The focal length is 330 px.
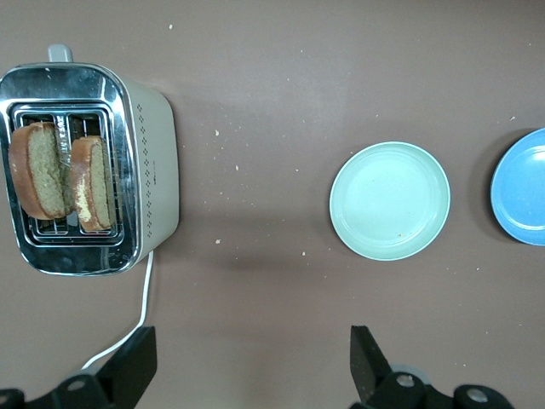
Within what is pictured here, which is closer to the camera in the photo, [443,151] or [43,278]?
[443,151]

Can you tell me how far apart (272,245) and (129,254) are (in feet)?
0.81

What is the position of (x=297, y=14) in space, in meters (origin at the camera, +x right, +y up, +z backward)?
(0.035, 0.301, -0.509)

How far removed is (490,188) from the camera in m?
0.54

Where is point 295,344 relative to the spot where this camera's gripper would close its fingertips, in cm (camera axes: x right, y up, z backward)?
(4.9, -19.2, -44.9)

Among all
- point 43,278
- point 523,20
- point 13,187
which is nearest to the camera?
point 13,187

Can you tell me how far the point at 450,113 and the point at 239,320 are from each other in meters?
0.51

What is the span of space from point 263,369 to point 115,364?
0.57 m

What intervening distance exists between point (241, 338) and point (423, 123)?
495mm

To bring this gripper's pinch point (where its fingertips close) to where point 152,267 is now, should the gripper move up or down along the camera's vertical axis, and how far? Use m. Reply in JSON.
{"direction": "down", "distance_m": 0.043}

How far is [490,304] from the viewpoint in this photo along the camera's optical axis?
59.5cm

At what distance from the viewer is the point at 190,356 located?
24.41 inches

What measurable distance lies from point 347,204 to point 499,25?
362 millimetres

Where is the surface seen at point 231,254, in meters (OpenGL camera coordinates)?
(-0.078, -0.081, -0.581)

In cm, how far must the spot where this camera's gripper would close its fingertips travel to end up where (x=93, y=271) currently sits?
31.6

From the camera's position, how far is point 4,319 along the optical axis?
609mm

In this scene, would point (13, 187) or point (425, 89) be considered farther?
point (425, 89)

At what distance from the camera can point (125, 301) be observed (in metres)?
0.60

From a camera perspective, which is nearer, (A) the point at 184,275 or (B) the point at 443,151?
(B) the point at 443,151

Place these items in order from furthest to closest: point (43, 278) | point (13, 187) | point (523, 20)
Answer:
point (43, 278)
point (523, 20)
point (13, 187)

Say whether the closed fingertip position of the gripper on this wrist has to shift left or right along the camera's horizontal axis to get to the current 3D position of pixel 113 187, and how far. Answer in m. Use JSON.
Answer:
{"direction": "left", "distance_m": 0.175}

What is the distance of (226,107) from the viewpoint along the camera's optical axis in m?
0.54

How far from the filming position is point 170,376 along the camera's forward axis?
2.062 ft

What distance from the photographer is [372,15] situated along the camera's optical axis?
0.51m

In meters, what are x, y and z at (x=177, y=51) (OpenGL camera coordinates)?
(-0.155, 0.248, -0.520)

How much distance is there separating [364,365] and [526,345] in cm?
68.1

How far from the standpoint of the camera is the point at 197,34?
515 mm
